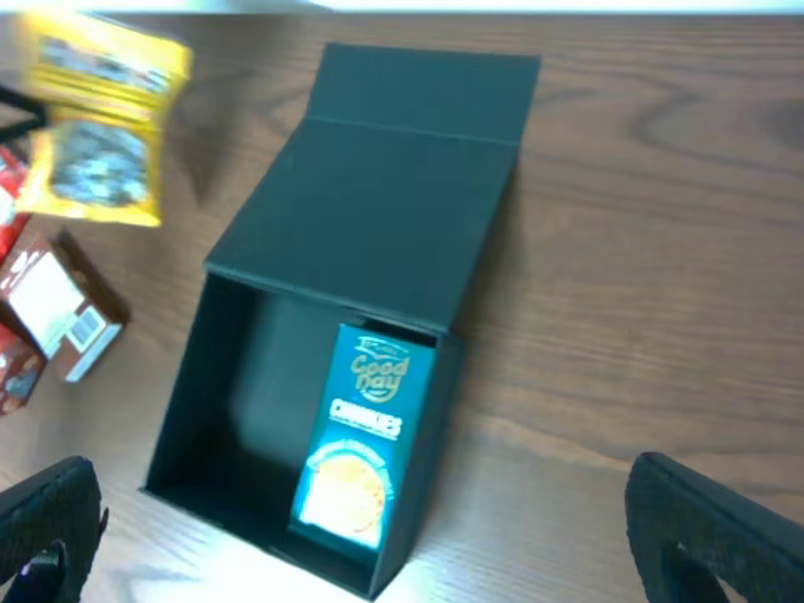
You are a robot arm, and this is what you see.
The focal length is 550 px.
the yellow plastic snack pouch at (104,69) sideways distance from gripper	19.4 centimeters to the left.
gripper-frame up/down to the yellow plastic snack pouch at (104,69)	5.9 centimeters up.
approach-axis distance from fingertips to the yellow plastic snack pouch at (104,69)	37.5 centimeters.
